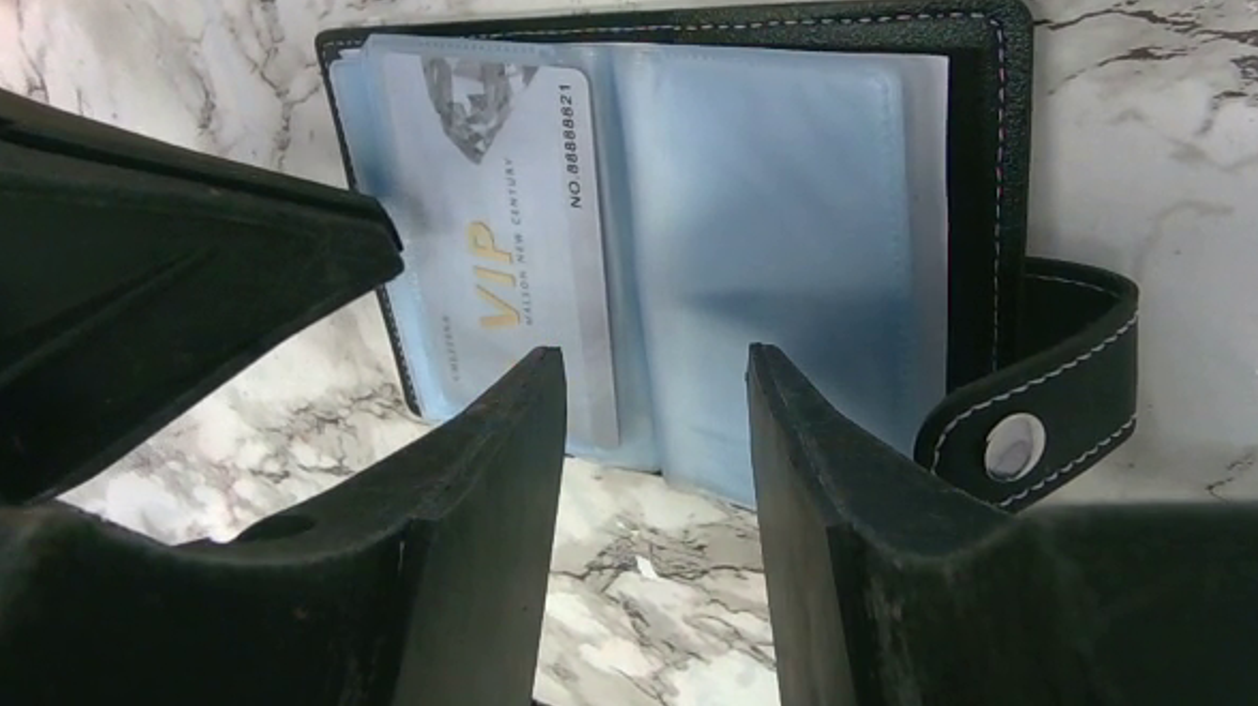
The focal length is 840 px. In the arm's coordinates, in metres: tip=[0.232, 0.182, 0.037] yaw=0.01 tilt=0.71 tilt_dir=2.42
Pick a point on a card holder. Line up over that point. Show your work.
Card holder: pixel (1036, 407)
Spot straight below the gripper: (701, 326)
Gap right in the picture ≈ 0.063 m
Gap up in the picture ≈ 0.016 m (as if seen from straight overhead; perspective puts the point's pixel below the landing spot)
Picture right, in the arm's axes = (cos(yaw), sin(yaw)) = (cos(0.01), sin(0.01)) = (1.000, 0.010)
Picture up, in the arm's axes = (-sin(yaw), cos(yaw)) = (-0.010, 1.000)
Move = gap right * picture right + gap up * picture up = 0.063 * (1.000, 0.010) + 0.016 * (-0.010, 1.000) = (0.063, 0.017) m
Target = tip + move = (0.232, 0.182) + (0.063, 0.017) = (0.295, 0.199) m
Distance to move = sqrt(0.063^2 + 0.017^2) = 0.065 m
Lined up before moving (within 0.02 m)? 0.065 >= 0.02, so no
